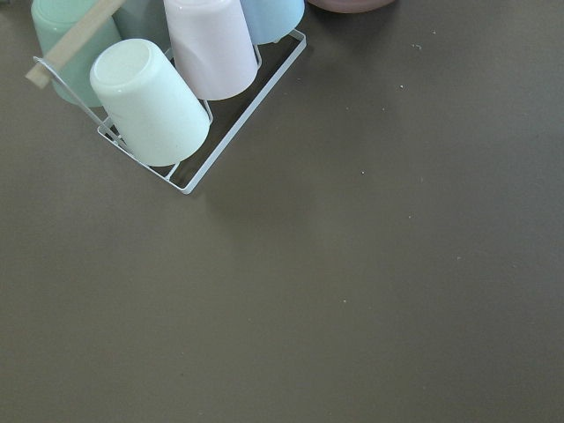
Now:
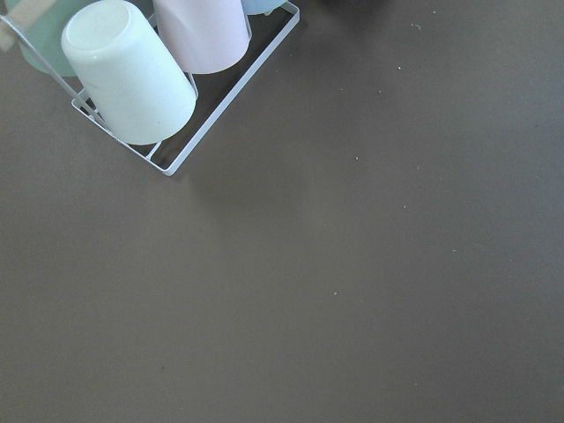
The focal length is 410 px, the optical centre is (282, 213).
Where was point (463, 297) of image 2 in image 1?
[469, 303]
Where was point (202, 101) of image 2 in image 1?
[216, 124]
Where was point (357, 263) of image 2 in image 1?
[365, 272]
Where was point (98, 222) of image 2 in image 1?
[122, 239]
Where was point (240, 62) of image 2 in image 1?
[250, 87]
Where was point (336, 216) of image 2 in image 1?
[344, 228]
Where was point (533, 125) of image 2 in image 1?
[533, 136]
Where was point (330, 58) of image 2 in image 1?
[336, 80]
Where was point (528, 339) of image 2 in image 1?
[535, 344]
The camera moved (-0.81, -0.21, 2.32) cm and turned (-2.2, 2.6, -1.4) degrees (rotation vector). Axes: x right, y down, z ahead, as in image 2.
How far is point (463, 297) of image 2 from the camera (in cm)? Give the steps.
Same point in image 1: (469, 303)
Lens distortion: small
With the camera's turn undone = (469, 303) rotated by (2.2, -2.6, 1.4) degrees = (444, 289)
Disparity in x = 444 − 463 = -19 px
Pixels from centre = 444 − 282 = 162 px
Depth = (focal length × move right − pixels from centre × move ahead) / disparity = (410 × (-0.81) − 162 × 2.32) / (-19) = (-332.1 − 375.84) / (-19) = -707.94 / (-19) = 37.3 cm
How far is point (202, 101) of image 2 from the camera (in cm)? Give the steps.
Same point in image 1: (216, 124)
Lens distortion: small
With the camera's turn undone = (216, 124) rotated by (2.2, -2.6, 1.4) degrees = (198, 105)
Disparity in x = 198 − 202 = -4 px, too small to triangulate
Depth by eye ≈ 42.9 cm
